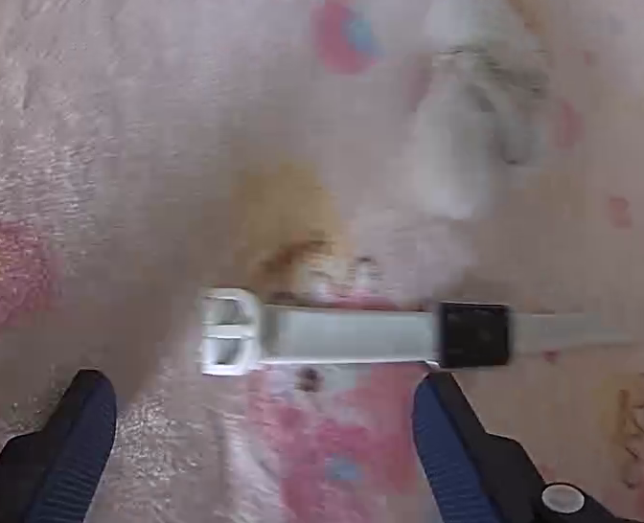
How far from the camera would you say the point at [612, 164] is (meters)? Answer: I'd say 0.289 m.
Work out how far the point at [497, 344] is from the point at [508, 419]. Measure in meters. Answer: Close to 0.027 m.
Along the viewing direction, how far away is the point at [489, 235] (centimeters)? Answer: The camera is 20.7 cm from the point at [489, 235].
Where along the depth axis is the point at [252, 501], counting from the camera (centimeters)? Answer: About 13.6 cm from the camera.
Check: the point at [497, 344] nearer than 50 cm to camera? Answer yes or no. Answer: yes
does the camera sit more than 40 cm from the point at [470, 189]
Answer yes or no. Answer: no
